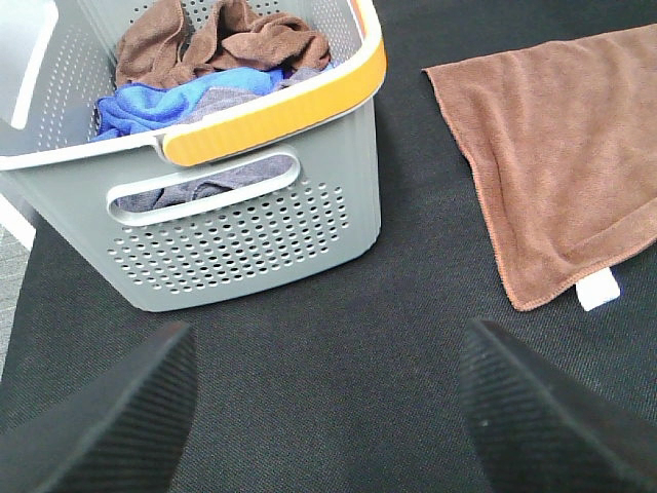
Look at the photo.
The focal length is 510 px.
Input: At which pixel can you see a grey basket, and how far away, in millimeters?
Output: [246, 236], 366mm
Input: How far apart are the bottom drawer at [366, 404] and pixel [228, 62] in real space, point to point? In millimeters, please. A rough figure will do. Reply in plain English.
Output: I can't spot any bottom drawer.
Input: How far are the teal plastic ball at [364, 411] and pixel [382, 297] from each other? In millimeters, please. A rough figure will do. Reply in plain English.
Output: I don't see a teal plastic ball.
